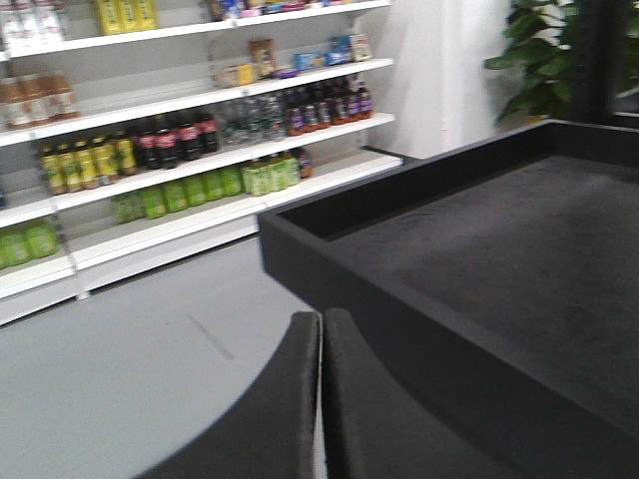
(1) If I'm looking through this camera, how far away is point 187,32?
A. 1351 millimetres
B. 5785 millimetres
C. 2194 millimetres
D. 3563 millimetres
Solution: C.
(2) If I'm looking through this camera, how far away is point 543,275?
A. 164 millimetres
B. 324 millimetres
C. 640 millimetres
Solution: C.
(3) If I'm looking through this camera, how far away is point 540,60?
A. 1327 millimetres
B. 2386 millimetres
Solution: B.
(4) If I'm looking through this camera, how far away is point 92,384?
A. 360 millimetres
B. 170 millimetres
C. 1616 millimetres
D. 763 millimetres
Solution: C.
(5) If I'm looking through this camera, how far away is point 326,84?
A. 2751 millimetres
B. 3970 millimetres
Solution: A.
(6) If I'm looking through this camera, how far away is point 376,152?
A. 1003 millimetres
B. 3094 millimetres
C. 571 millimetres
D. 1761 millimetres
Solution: B.
